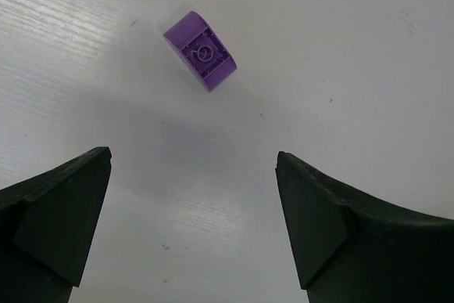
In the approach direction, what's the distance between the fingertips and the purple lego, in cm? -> About 12.4 centimeters
